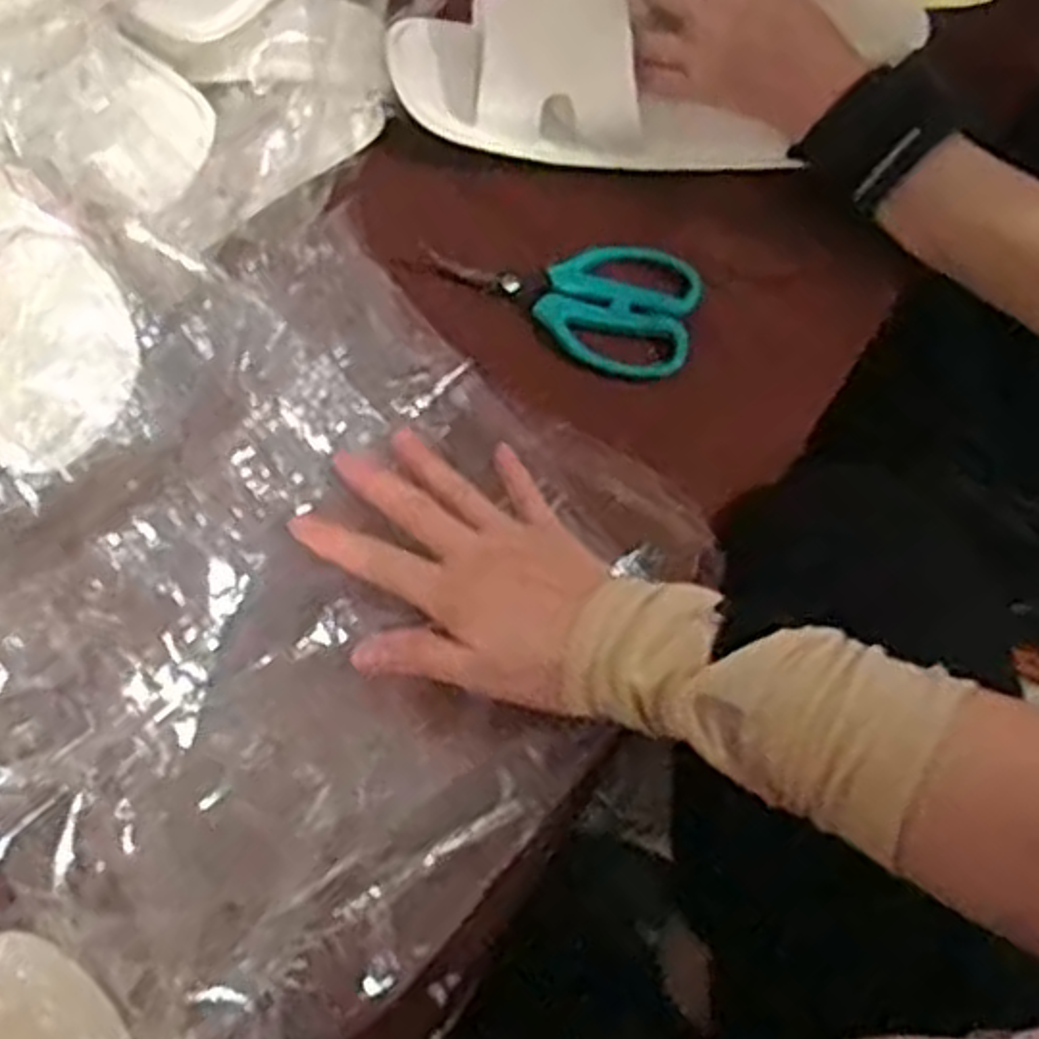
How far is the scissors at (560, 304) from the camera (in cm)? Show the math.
Opposite edges: (411, 265), (691, 334)
Actual size across the line of sight ≈ 16.1 cm
Size in the image = √((691 − 411)² + (334 − 265)²) = 288 px
Focal length ≈ 1220 px
Depth = focal length × actual size ÷ size in the image = 1220 × 16.1 ÷ 288 = 68.2 cm
